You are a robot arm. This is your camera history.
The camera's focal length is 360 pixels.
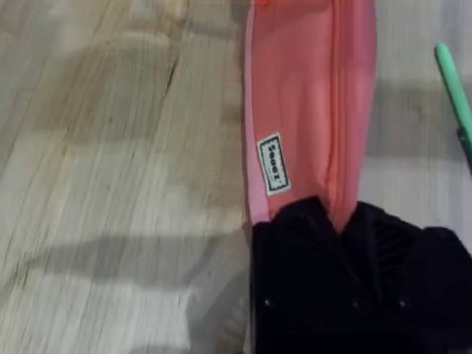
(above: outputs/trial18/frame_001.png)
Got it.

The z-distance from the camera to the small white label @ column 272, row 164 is 0.217 m.
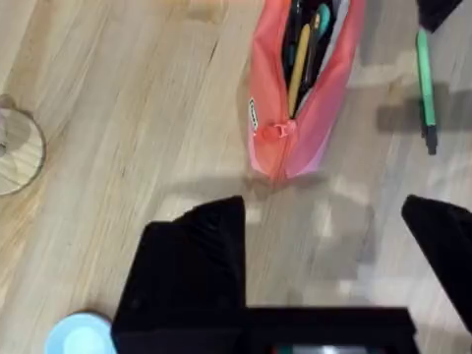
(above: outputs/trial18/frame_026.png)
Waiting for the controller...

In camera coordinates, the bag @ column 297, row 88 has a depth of 0.373 m.
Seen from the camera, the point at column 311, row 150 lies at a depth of 0.362 m.
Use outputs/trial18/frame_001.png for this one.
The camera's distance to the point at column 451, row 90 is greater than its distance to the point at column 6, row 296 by 0.084 m.
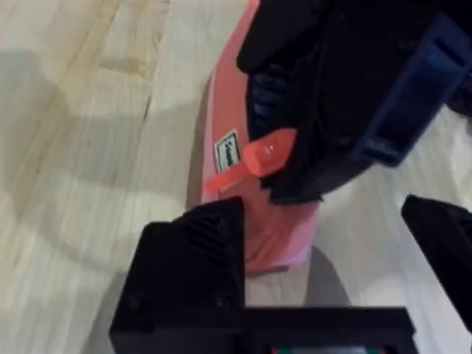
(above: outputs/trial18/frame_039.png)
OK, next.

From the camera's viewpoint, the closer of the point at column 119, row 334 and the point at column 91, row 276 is the point at column 119, row 334.
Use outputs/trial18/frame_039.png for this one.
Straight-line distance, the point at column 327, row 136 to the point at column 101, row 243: 0.163 m.
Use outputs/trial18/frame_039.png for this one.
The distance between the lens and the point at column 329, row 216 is 0.306 m.
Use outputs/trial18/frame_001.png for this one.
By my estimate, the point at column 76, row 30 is 0.284 m from the camera.
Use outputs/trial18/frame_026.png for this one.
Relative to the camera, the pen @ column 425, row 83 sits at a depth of 0.401 m.
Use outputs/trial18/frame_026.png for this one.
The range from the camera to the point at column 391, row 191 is 0.398 m.
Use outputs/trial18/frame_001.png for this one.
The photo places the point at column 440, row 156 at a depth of 0.295 m.
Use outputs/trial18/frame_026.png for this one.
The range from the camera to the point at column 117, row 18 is 0.438 m.
